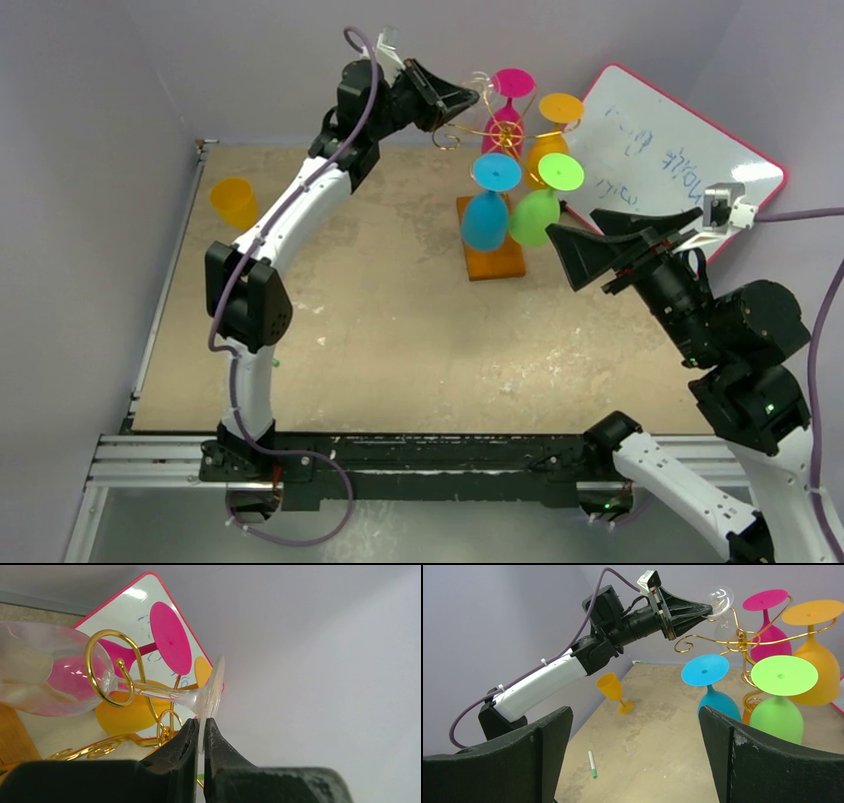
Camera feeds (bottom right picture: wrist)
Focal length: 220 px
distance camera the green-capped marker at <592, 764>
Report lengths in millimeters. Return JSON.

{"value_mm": 757}

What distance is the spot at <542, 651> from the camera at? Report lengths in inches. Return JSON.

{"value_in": 32.8}

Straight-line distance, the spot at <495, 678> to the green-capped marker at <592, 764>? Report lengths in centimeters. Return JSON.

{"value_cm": 44.7}

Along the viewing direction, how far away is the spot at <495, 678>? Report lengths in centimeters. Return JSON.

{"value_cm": 73.0}

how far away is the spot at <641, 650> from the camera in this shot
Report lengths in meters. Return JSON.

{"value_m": 1.084}

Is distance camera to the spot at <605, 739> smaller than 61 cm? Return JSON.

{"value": false}

